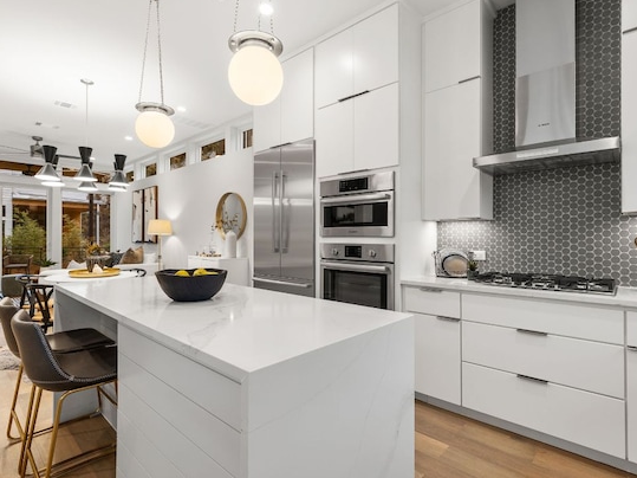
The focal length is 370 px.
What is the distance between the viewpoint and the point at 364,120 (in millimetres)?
2967

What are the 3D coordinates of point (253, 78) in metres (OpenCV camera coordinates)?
(-0.29, -0.72, 1.66)

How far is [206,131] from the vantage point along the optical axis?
20.1 ft

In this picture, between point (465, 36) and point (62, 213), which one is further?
point (62, 213)

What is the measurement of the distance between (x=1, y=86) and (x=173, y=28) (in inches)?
107

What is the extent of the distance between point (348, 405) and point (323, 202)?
231 cm

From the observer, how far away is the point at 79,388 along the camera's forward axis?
159cm

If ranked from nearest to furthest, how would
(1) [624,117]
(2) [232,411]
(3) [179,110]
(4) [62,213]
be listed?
(2) [232,411] → (1) [624,117] → (3) [179,110] → (4) [62,213]

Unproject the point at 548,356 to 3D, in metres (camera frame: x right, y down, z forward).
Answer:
(1.34, 0.68, 2.14)

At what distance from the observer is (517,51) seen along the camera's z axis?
2658 mm

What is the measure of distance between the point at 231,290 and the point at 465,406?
1.76 m

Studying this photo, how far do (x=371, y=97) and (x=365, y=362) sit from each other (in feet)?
7.63

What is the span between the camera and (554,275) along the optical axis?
8.63 feet

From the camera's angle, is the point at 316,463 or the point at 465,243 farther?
the point at 465,243

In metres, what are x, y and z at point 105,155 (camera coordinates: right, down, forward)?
(-4.61, -1.80, 7.92)

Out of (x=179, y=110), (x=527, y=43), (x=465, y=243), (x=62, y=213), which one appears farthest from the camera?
(x=62, y=213)

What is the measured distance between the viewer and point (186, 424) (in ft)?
3.54

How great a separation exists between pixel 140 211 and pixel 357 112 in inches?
254

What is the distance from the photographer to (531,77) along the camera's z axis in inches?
102

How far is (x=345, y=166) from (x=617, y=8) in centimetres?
208

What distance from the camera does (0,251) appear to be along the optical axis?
7.77 metres

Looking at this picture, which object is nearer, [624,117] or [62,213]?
[624,117]

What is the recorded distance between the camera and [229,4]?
9.30ft
